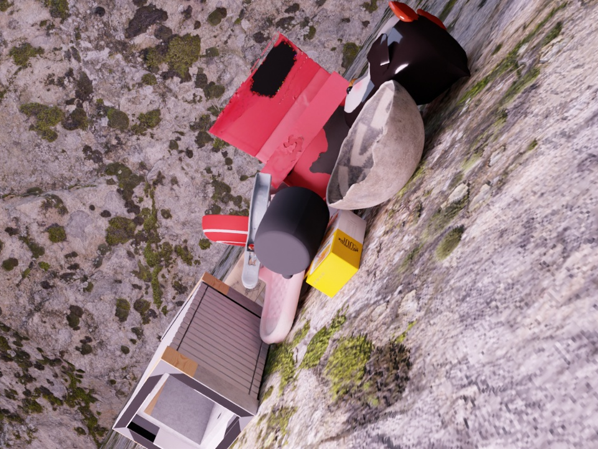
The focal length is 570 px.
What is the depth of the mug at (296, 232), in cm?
77.5
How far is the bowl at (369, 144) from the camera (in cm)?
74.1
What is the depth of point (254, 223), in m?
0.80
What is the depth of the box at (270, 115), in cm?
104.3
